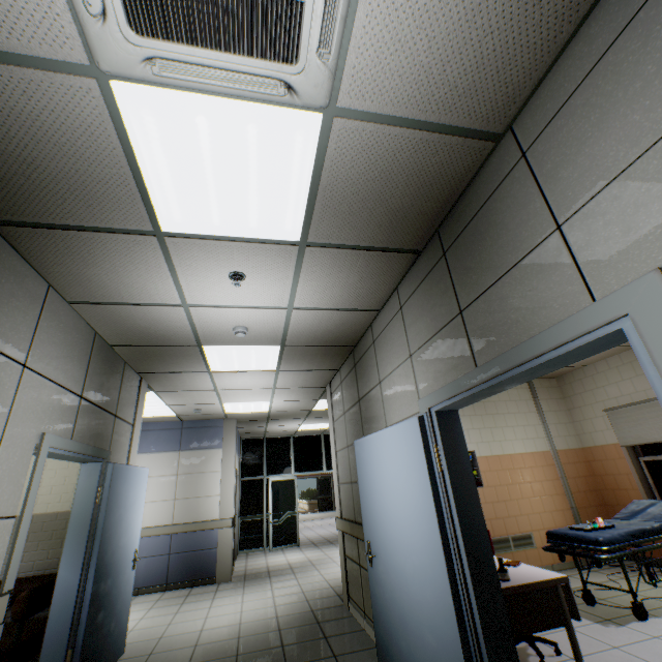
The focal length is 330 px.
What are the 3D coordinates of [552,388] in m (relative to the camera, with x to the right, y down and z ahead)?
(4.74, 1.23, 7.07)

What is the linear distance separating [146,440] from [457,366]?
25.2ft

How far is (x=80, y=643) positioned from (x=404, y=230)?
15.6 feet

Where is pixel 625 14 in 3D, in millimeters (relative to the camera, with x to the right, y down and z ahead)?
(1111, -1193, 1250)

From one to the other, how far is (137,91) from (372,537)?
3783 millimetres

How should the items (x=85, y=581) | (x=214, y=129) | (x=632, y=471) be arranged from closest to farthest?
(x=214, y=129) < (x=85, y=581) < (x=632, y=471)

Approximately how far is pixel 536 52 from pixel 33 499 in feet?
13.7

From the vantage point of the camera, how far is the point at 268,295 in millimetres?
3135

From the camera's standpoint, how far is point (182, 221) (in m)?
2.21

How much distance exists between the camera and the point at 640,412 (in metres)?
5.52

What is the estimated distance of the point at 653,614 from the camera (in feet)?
12.1

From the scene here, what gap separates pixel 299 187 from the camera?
204cm

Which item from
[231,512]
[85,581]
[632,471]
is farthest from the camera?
[231,512]

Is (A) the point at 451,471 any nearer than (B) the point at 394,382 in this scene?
Yes

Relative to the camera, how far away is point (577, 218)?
1.43m

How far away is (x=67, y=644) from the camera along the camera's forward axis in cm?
304

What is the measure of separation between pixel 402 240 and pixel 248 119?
1.39 m

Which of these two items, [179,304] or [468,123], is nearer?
[468,123]

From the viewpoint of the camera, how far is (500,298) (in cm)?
188

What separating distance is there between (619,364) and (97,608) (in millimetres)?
8260

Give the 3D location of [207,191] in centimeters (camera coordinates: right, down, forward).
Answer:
(-75, -84, 201)

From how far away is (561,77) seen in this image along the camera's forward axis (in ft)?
4.96

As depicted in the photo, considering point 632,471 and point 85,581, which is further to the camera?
point 632,471
